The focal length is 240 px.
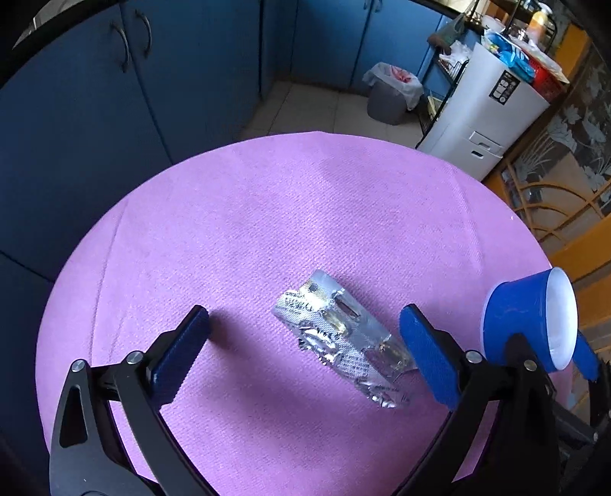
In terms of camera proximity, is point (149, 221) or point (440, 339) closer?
point (440, 339)

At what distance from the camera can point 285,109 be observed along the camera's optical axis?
1095mm

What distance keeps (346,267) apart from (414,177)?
95 millimetres

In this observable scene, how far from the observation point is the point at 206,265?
0.120 metres

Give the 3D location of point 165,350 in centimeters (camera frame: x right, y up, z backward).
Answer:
(-5.1, -3.9, -6.9)

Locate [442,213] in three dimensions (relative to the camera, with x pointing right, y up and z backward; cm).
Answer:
(10.2, 2.3, -15.2)

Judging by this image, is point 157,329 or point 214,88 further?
point 214,88

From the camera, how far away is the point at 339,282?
0.124m

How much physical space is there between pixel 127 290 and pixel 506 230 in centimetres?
29.7

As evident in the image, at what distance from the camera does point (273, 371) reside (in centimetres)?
10.2

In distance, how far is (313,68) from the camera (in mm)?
1098

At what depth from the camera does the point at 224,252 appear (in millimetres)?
125

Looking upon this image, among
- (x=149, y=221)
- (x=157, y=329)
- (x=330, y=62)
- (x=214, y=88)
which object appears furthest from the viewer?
(x=330, y=62)

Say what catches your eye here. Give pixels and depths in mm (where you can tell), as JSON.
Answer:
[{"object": "empty blister pack", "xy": [341, 343], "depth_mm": 99}, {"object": "blue cup", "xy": [528, 324]}]

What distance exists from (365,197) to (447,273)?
2.97 inches

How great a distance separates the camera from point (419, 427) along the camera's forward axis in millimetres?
92

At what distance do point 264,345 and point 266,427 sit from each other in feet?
0.146

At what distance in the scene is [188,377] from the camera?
0.311ft
